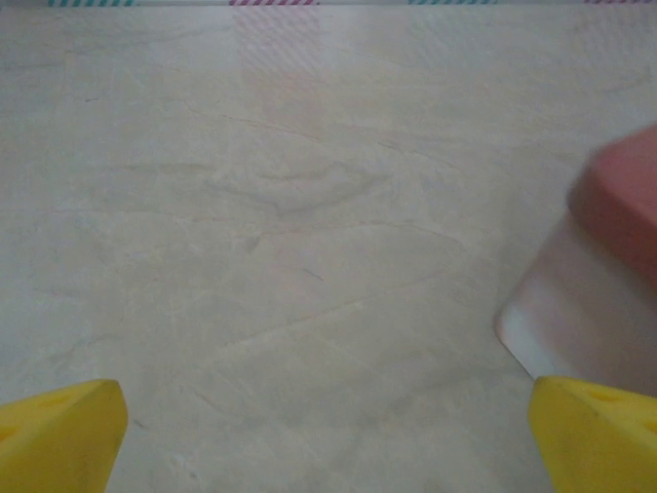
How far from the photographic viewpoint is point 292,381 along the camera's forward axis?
153mm

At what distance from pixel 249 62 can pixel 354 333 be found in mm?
236

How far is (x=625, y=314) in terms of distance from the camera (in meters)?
0.106

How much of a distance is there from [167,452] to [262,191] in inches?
5.13

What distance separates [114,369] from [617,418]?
159 mm

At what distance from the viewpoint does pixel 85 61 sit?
310 mm

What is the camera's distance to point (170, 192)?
0.217m

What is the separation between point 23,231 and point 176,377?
0.120 metres

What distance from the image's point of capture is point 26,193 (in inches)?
8.57

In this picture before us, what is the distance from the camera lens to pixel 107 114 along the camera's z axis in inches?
10.40

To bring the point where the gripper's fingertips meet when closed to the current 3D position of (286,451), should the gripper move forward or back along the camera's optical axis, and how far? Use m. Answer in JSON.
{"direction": "forward", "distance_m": 0.045}

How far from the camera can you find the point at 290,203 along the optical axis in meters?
0.212

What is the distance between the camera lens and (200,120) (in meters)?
0.259

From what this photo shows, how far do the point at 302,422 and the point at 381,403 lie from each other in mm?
30

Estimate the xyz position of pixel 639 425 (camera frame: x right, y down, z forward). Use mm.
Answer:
(53, 30, 67)

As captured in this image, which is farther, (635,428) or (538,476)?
(538,476)

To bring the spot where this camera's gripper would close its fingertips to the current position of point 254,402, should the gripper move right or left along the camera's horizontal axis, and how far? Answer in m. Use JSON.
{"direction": "left", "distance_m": 0.026}

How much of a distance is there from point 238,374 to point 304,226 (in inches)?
3.12

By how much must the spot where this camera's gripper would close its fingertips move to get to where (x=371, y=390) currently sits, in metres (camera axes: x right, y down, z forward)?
(0.017, 0.018, 0.058)

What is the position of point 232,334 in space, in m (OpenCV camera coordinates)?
(-0.037, 0.035, 0.165)

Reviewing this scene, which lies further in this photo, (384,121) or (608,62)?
(608,62)

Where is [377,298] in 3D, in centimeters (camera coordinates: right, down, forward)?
(2.4, 2.2, 17.6)

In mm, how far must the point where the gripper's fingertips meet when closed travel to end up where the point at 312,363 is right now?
65

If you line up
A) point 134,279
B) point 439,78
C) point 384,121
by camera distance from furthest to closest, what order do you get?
1. point 439,78
2. point 384,121
3. point 134,279

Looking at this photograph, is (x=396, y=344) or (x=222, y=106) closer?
(x=396, y=344)

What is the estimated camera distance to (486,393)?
15.0cm

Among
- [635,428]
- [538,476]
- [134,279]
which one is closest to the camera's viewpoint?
[635,428]
